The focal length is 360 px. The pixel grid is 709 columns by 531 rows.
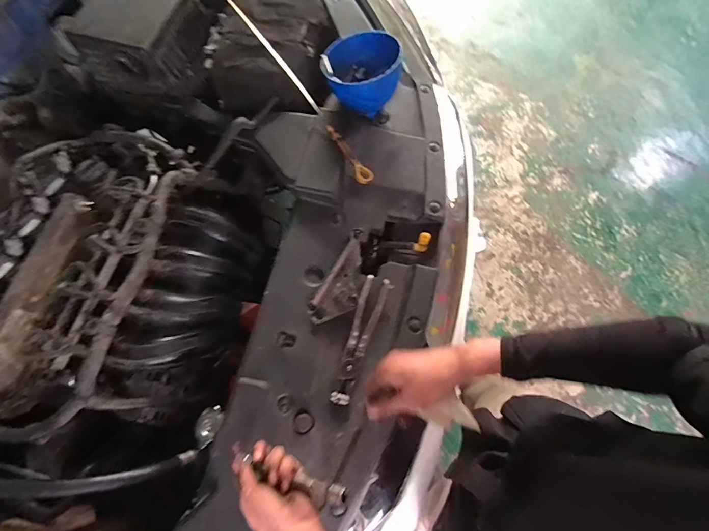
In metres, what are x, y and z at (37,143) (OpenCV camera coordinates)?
(-0.800, -0.310, 0.915)

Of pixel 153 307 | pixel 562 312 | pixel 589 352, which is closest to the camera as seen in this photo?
pixel 589 352

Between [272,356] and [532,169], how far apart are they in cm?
163.9

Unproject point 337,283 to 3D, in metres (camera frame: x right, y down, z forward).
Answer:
(-0.029, 0.031, 0.613)

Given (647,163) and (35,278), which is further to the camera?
(647,163)

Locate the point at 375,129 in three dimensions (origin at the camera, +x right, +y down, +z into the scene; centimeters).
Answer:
(4.0, -26.7, 71.0)

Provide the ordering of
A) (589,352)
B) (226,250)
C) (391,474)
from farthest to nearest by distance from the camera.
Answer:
(226,250) > (391,474) > (589,352)

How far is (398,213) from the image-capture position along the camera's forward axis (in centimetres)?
68.4

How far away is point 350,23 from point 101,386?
88.5 cm

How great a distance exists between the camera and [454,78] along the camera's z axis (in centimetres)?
183.5

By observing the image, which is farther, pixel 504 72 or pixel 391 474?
pixel 504 72

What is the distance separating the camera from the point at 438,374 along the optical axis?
0.373 m

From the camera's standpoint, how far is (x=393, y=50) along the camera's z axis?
68.9cm

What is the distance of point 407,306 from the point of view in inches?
23.89

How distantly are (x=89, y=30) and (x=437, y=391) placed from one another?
92.4 centimetres

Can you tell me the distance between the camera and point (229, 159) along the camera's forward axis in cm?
82.3

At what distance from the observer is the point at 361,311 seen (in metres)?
0.591

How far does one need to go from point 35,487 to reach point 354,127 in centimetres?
75.8

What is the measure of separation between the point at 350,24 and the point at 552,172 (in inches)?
52.26

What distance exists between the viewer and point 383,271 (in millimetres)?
649

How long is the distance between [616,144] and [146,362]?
2198 mm

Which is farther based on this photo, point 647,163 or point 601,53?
point 601,53

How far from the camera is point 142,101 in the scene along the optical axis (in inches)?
33.19
